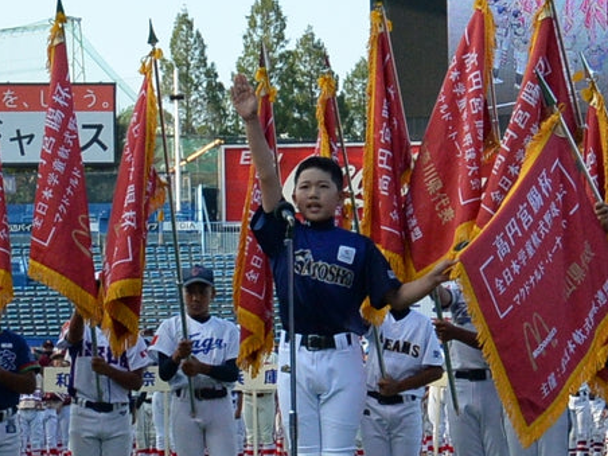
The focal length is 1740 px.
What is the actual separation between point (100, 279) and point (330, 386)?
5.35m

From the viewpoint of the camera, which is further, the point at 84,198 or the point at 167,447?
the point at 167,447

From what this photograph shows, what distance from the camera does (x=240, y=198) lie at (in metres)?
48.2

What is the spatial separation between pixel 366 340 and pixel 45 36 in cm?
4165

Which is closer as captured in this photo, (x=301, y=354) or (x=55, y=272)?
(x=301, y=354)

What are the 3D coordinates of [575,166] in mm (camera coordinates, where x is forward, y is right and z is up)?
(10050, 1578, 360)

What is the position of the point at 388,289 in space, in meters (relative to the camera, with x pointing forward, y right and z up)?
(9.55, 0.46, -0.34)

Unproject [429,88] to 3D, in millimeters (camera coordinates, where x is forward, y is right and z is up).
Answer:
(35575, 2584, 2875)

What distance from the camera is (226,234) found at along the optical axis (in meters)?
48.5

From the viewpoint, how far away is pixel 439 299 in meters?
13.0

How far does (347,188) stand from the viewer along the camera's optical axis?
11920mm

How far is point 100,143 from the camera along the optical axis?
43918 mm

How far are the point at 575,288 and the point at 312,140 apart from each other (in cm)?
6802

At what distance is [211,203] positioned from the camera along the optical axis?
58.2 m

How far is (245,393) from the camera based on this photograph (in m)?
29.8

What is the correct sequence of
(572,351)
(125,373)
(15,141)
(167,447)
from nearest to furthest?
(572,351) < (125,373) < (167,447) < (15,141)

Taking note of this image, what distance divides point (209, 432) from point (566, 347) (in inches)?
174

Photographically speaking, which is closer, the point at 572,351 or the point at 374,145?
the point at 572,351

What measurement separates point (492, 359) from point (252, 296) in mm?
3728

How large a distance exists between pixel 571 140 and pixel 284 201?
1.82 m

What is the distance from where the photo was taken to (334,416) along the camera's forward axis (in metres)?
9.53

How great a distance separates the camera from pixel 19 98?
44.4 m

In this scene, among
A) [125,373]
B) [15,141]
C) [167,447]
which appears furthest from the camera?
[15,141]
